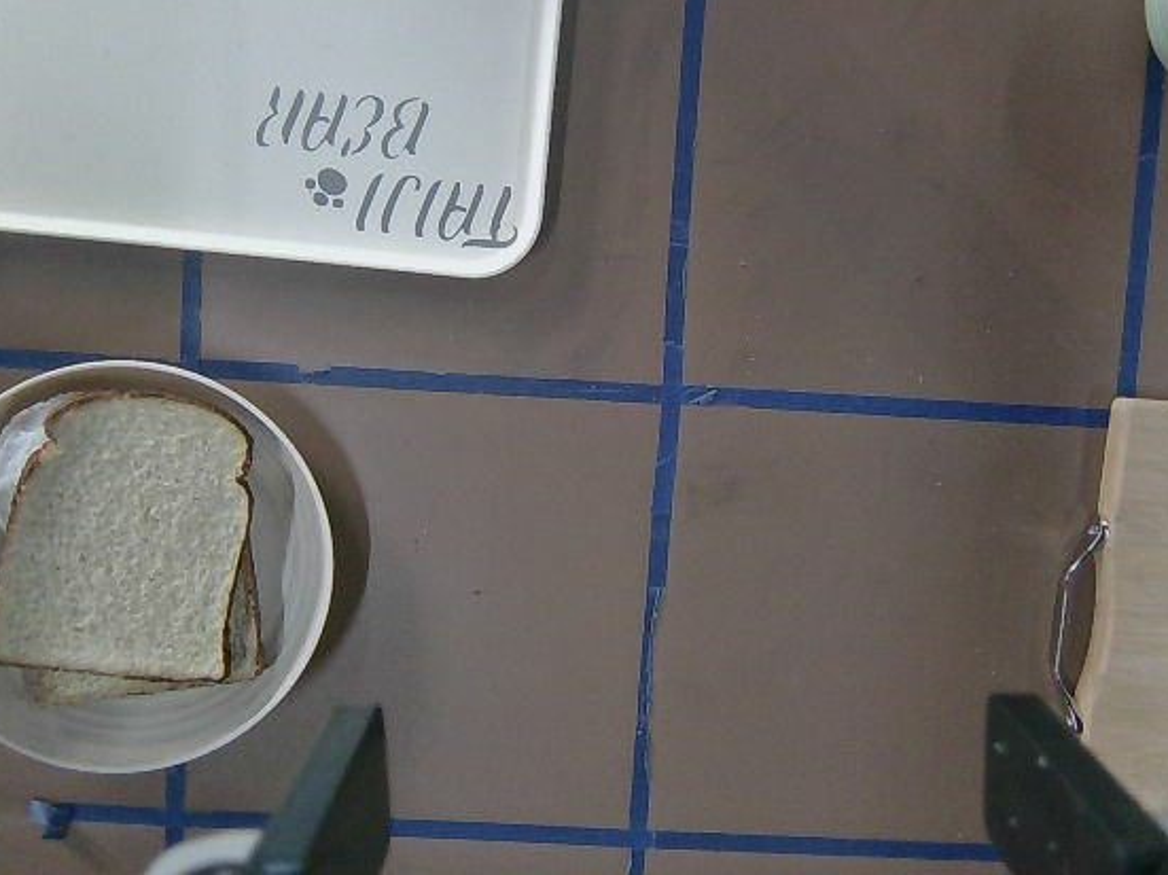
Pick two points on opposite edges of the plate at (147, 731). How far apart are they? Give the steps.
Real size ≈ 20.5 cm
Edges: (128, 361), (128, 772)
Size in the image = 772 - 361 = 411 px
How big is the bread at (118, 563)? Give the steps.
Real size ≈ 13.6 cm
Edges: (102, 672), (144, 393)
Size in the image = √((144 - 102)² + (672 - 393)²) = 282 px
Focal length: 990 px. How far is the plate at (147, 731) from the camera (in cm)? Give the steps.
Distance = focal length × real size / size in the image = 990 × 20.5 / 411 = 49.4 cm
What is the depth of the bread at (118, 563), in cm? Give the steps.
Distance = focal length × real size / size in the image = 990 × 13.6 / 282 = 47.7 cm
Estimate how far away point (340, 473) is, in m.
0.51
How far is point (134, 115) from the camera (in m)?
0.49
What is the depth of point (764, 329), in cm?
50.5
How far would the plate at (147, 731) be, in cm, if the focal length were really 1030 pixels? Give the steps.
Distance = focal length × real size / size in the image = 1030 × 20.5 / 411 = 51.4 cm
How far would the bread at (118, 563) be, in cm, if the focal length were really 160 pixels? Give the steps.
Distance = focal length × real size / size in the image = 160 × 13.6 / 282 = 7.7 cm
